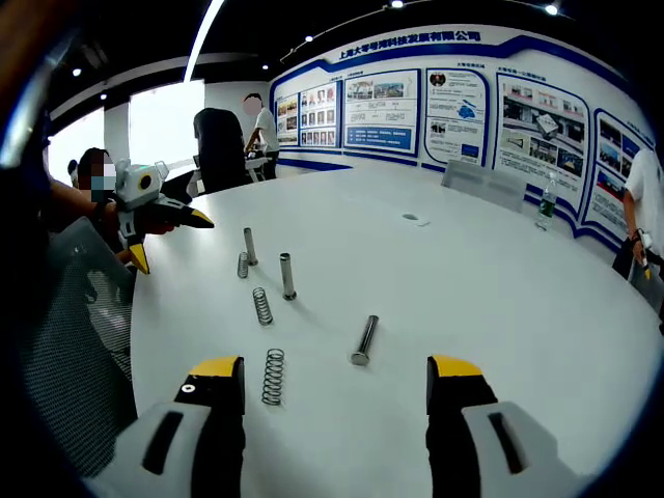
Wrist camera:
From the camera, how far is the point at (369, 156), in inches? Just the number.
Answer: 99.7
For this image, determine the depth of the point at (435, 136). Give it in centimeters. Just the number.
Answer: 179.3
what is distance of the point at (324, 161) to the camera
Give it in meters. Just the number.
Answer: 3.208
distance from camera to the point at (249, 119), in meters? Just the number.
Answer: 3.627
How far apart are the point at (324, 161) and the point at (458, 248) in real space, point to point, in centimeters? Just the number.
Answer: 321.6
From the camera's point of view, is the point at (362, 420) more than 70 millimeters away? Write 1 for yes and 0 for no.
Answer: 1
